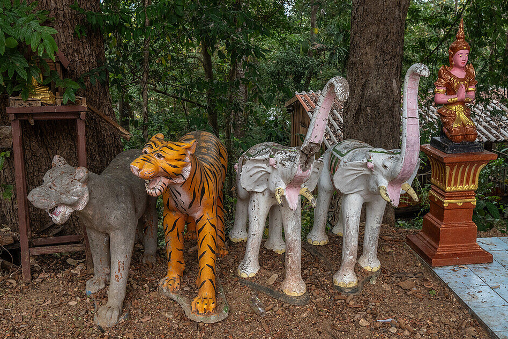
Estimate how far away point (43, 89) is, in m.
3.62
